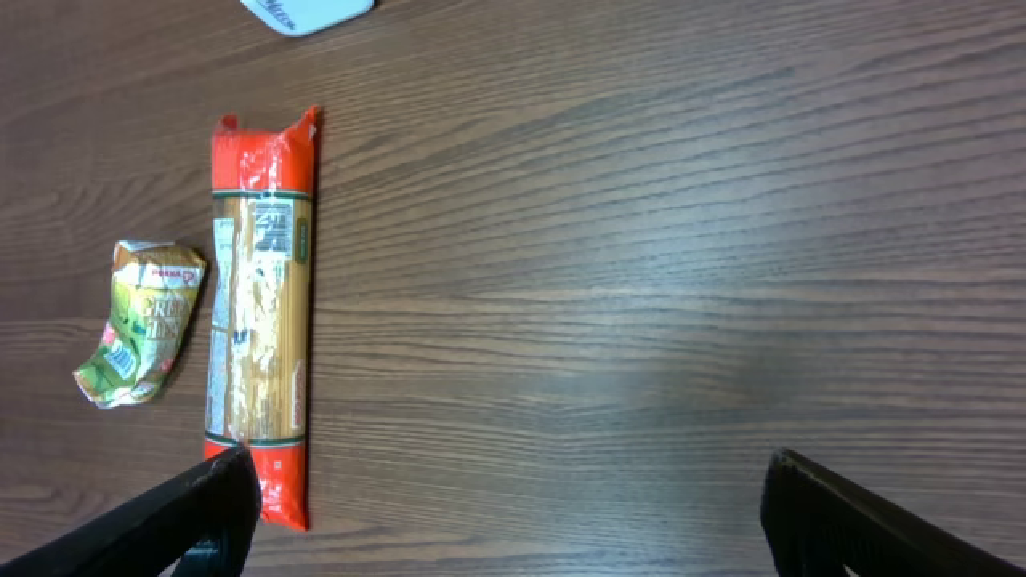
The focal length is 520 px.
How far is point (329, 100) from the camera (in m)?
0.397
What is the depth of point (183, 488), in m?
0.075
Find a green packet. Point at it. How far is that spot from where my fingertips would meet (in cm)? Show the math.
Where the fingertips would meet: pixel (507, 477), depth ~ 9.5 cm
Green packet: pixel (157, 270), depth ~ 39.9 cm
Forward = object depth - fingertip depth = 39.9 - 9.5 = 30.4 cm
Right of the fingertips ~ -27.1 cm
Down from the fingertips ~ -4.7 cm
Total distance = sqrt(forward**2 + right**2 + down**2) = sqrt(30.4**2 + (-27.1)**2 + (-4.7)**2) = 41.0 cm
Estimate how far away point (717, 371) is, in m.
0.304
